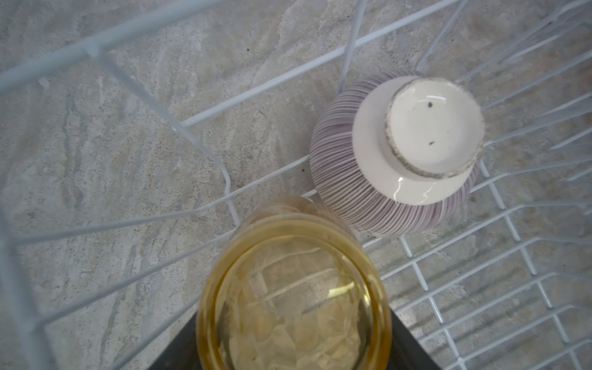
Operator: The spot at x=317, y=140 — depth in centimeters?
Robot: 14.1
Operator: The spot at x=68, y=80 — depth in centimeters?
Robot: 18.9
Operator: The spot at x=83, y=90 — depth in centimeters?
Robot: 18.8
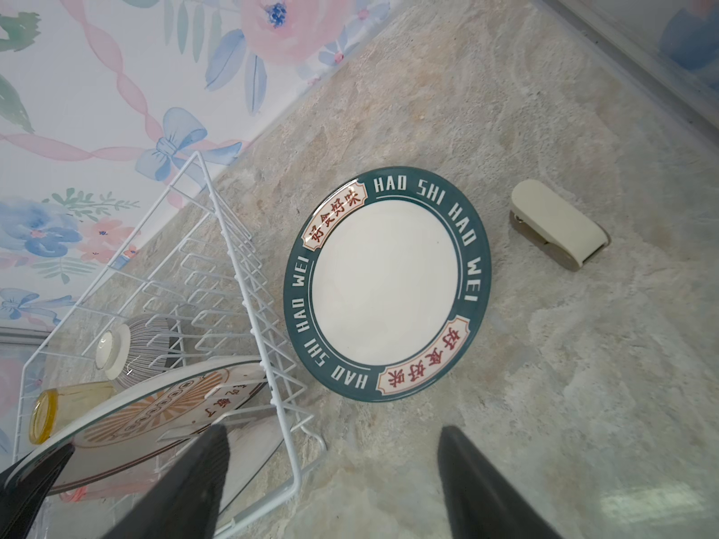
Operator: The spot at x=203, y=307 — depth in centimeters?
Robot: 41.6
Operator: The spot at x=84, y=273 — depth in centimeters?
Robot: 61.5
Operator: The spot at x=680, y=469 — depth in centimeters?
Robot: 19.0
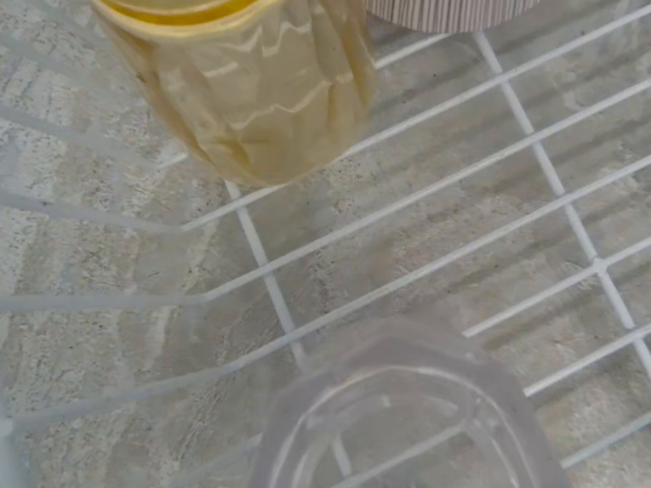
Operator: The spot at x=498, y=36 — depth in centimeters?
Robot: 24.3
Operator: The spot at x=311, y=236 — depth in centimeters?
Robot: 23.6
Operator: The spot at x=349, y=85 — depth in centimeters?
Robot: 18.3
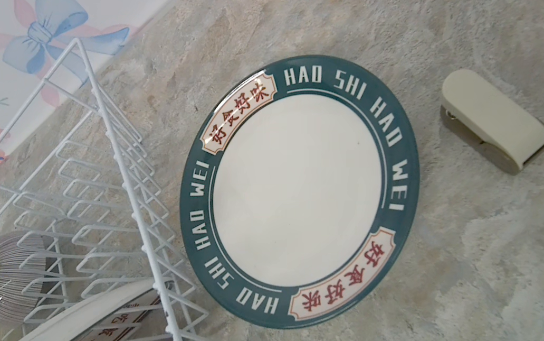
Operator: The spot at x=414, y=181 — depth in centimeters?
Robot: 22.8
Operator: The spot at x=424, y=33 — depth in centimeters?
Robot: 29.2
Operator: The spot at x=435, y=12 — depth in centimeters?
Robot: 29.3
